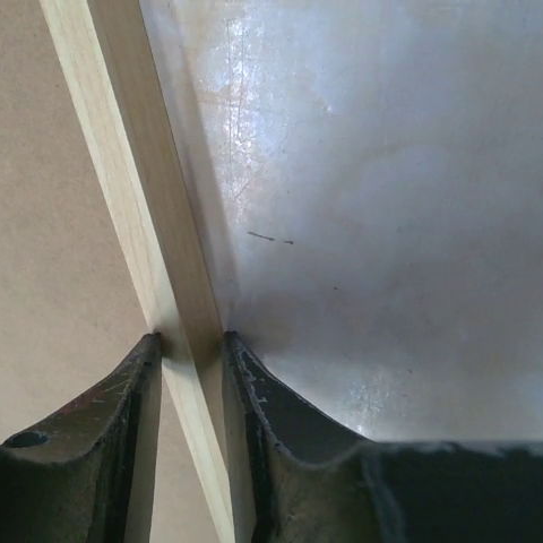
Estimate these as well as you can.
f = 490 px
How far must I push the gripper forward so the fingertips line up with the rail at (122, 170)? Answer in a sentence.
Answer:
That'd be 1.9cm.
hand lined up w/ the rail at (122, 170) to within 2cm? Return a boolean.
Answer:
false
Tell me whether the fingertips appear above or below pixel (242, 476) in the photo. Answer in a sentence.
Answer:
The fingertips appear above pixel (242, 476) in the photo.
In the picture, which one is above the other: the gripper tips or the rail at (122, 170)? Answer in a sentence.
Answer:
In the picture, the rail at (122, 170) is above the gripper tips.
